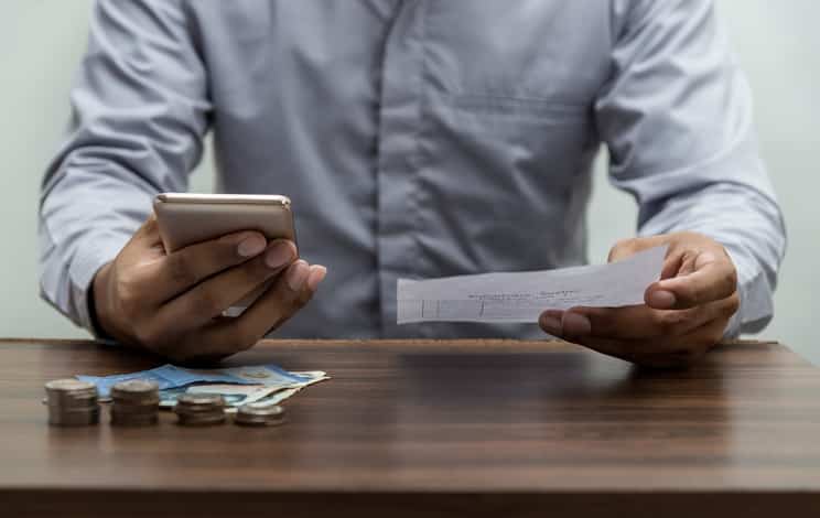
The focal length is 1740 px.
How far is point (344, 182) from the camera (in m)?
1.377
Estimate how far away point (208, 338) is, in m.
1.004
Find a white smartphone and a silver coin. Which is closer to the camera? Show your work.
White smartphone: at (222, 222), depth ≈ 93.1 cm
Silver coin: at (68, 385), depth ≈ 83.6 cm
Comparison: 83.6 < 93.1
Closer to the camera: silver coin
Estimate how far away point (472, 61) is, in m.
1.393
